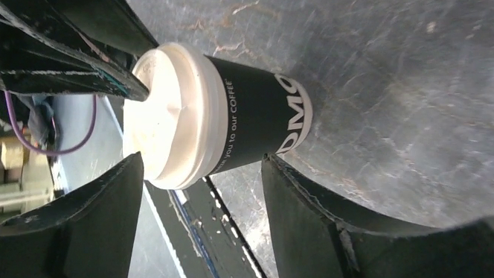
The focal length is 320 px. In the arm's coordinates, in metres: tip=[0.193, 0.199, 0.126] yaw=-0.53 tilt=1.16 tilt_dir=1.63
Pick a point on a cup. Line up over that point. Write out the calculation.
Cup: at (223, 114)
Where the gripper would land: (340, 145)
Error right in the picture ≈ -0.008 m
Error up in the picture ≈ 0.021 m
Picture right, in the arm's axes = (cos(yaw), sin(yaw)) = (cos(-0.53), sin(-0.53)) = (0.863, -0.506)
Picture up, in the arm's axes = (-sin(yaw), cos(yaw)) = (0.506, 0.863)
Move = error right × picture right + error up × picture up = -0.008 × (0.863, -0.506) + 0.021 × (0.506, 0.863) = (0.004, 0.022) m
Target = tip + move = (0.193, 0.199) + (0.004, 0.022) = (0.197, 0.221) m
Distance to move = √(0.004² + 0.022²) = 0.022 m
Lined up to begin with (within 0.02 m)? 0.022 ≥ 0.02, so no
